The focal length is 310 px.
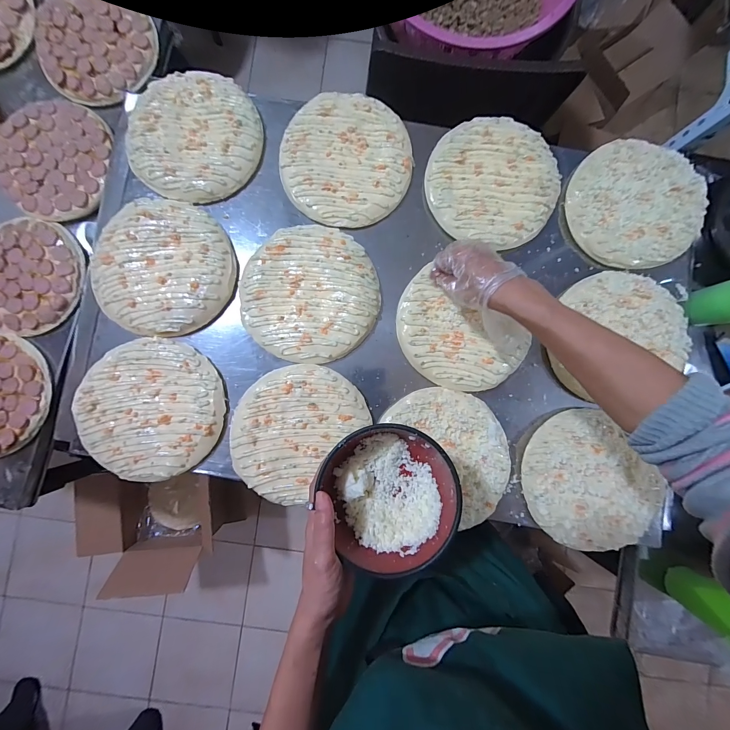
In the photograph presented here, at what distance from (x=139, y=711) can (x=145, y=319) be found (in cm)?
166.3

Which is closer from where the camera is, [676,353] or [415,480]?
[415,480]

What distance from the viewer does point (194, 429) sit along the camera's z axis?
0.455 metres

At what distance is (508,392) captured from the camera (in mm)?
486

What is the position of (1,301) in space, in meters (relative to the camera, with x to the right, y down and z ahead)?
(-0.598, -0.105, 0.516)

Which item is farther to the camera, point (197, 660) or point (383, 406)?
point (197, 660)

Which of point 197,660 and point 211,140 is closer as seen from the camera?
point 211,140

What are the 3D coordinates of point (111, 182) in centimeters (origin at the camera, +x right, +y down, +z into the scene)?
(-40.8, -29.4, 50.6)

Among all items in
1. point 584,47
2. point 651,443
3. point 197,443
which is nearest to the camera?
point 651,443

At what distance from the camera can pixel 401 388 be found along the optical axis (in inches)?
19.19

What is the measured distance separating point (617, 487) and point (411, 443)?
12.98 inches

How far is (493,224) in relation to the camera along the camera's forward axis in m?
0.480

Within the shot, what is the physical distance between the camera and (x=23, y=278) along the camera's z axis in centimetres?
51.7

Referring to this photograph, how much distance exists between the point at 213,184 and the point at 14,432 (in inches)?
19.83

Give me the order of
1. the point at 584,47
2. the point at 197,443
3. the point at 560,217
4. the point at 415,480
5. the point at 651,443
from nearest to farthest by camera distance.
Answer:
the point at 651,443, the point at 415,480, the point at 197,443, the point at 560,217, the point at 584,47

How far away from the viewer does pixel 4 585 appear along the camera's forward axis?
1234mm

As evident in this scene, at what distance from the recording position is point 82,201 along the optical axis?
532 mm

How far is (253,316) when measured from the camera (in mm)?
471

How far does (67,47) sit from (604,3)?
1636mm

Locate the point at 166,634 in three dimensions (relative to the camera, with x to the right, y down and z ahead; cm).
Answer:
(-77.2, 104.9, 122.1)

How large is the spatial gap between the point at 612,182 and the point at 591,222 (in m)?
0.068

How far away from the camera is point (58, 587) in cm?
126.1

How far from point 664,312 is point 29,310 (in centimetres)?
99.6
